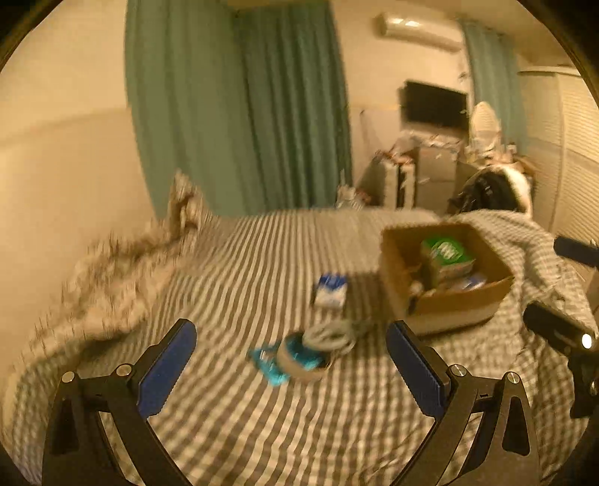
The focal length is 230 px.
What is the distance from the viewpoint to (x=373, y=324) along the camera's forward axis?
373 mm

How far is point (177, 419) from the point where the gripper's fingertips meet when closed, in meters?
0.19

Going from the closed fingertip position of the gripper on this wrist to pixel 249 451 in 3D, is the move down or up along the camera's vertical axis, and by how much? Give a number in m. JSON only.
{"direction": "down", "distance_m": 0.159}

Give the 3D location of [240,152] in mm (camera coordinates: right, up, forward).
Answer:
(-405, 832, 1686)

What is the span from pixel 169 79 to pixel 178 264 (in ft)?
3.19

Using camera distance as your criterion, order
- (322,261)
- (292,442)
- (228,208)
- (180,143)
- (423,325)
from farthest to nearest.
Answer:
1. (228,208)
2. (180,143)
3. (322,261)
4. (423,325)
5. (292,442)

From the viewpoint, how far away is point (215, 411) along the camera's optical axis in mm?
200

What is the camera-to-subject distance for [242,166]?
1714mm

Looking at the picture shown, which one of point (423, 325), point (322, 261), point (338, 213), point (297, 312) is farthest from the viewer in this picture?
point (338, 213)

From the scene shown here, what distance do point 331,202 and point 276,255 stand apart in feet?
6.28

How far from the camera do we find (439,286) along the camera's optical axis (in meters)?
0.36

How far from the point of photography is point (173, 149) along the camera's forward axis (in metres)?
0.91

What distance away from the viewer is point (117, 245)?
1.585ft

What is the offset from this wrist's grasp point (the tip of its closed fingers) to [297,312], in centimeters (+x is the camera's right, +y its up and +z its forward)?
(1.3, -6.9, 28.9)

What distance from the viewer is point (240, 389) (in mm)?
244

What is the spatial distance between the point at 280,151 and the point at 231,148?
72.7cm

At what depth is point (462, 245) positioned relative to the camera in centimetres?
40.8

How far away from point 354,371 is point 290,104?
225.3 centimetres

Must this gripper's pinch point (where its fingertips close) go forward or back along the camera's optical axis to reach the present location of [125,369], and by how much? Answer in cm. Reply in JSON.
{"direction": "back", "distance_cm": 7.1}

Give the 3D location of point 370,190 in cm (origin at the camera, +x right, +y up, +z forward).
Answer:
(79.4, 65.9, 215.3)

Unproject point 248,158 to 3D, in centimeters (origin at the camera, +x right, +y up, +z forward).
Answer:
(-37.0, 86.1, 188.9)

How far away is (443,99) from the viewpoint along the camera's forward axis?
146.0 cm

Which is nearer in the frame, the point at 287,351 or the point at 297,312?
the point at 287,351

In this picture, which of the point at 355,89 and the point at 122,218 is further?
the point at 355,89

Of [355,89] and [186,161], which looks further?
[355,89]

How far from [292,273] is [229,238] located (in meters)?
0.27

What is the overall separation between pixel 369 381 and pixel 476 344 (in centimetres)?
20.2
